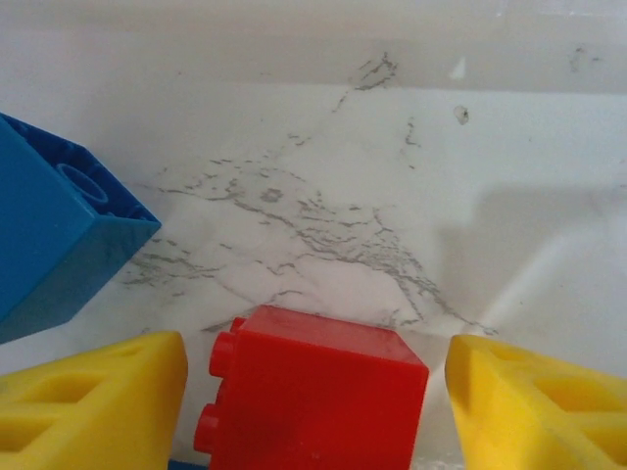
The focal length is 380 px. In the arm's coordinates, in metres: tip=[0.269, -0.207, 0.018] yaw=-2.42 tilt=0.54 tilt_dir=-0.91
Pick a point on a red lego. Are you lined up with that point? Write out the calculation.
Red lego: at (313, 391)
Going straight down, the gripper lands at: (316, 352)
Offset right in the picture: about -0.001 m
Offset up in the picture: about -0.002 m
Picture right, in the arm's axes = (cos(yaw), sin(yaw)) = (cos(-2.42), sin(-2.42)) = (-0.751, -0.661)
Picture up, in the arm's axes = (-sin(yaw), cos(yaw)) = (0.661, -0.751)
Move = offset right * picture right + offset up * picture up = -0.001 * (-0.751, -0.661) + (-0.002) * (0.661, -0.751) = (-0.001, 0.002) m
Target = tip + move = (0.269, -0.207) + (-0.001, 0.002) = (0.268, -0.205) m
Length of the move = sqrt((-0.001)^2 + 0.002^2) = 0.002 m
Lined up (within 0.02 m)? 0.002 < 0.02, so yes
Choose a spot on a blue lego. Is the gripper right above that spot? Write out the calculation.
Blue lego: at (49, 234)
Going straight down, the gripper lands at: (316, 352)
Offset right in the picture: about -0.053 m
Offset up in the picture: about 0.028 m
Picture right, in the arm's axes = (cos(yaw), sin(yaw)) = (cos(-2.42), sin(-2.42)) = (-0.751, -0.661)
Picture up, in the arm's axes = (-sin(yaw), cos(yaw)) = (0.661, -0.751)
Move = offset right * picture right + offset up * picture up = -0.053 * (-0.751, -0.661) + 0.028 * (0.661, -0.751) = (0.058, 0.014) m
Target = tip + move = (0.269, -0.207) + (0.058, 0.014) = (0.327, -0.193) m
Length of the move = sqrt(0.058^2 + 0.014^2) = 0.060 m
Lined up (within 0.02 m)? 0.060 >= 0.02, so no
